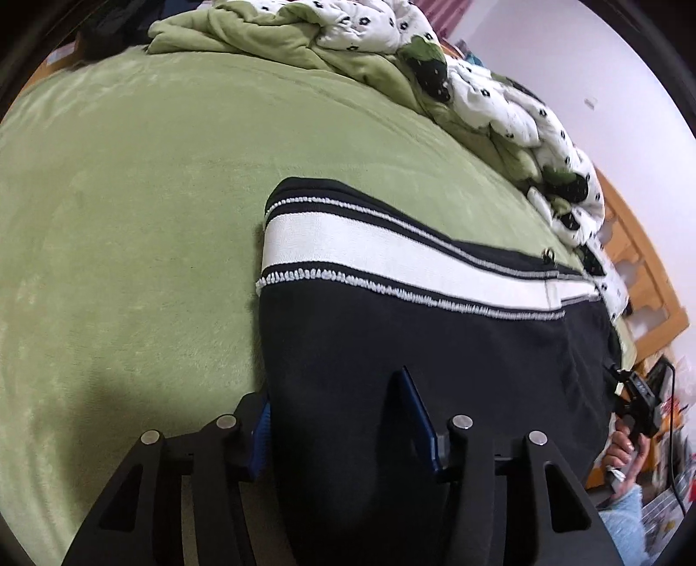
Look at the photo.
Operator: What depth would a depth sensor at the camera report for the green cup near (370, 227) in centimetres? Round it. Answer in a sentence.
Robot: There isn't a green cup in this view.
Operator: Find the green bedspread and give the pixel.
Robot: (130, 217)
